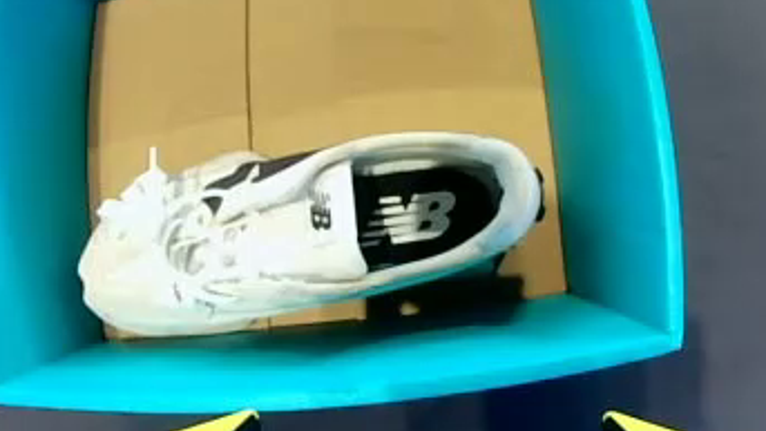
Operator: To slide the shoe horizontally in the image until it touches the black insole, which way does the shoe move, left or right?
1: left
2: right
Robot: 2
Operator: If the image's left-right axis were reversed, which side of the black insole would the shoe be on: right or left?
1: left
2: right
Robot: 2
